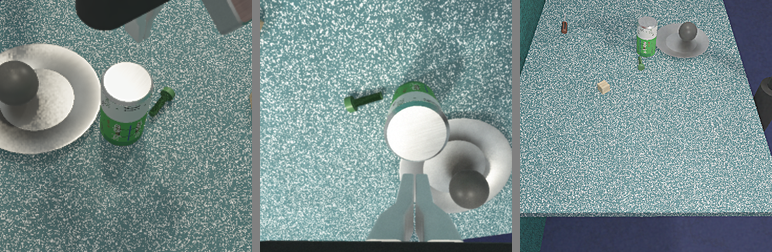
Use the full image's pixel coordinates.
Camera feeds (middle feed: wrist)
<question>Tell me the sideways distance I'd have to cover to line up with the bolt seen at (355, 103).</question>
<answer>Measured sideways from the fingers, the position of the bolt seen at (355, 103) is 0.087 m to the left.</answer>
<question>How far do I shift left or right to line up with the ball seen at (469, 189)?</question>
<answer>Laterally, the ball seen at (469, 189) lies away from the gripper tips by 0.083 m to the right.</answer>
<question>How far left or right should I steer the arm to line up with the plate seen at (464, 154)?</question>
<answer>Relative to the jaws, the side-to-side position of the plate seen at (464, 154) is 0.085 m to the right.</answer>
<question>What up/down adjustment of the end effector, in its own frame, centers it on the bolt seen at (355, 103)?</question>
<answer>In the eye-in-hand camera, the up/down gap between the gripper's aim and the bolt seen at (355, 103) is 0.005 m up.</answer>
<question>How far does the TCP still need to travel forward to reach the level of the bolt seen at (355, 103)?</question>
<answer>To be level with the bolt seen at (355, 103), the gripper must still advance 0.184 m.</answer>
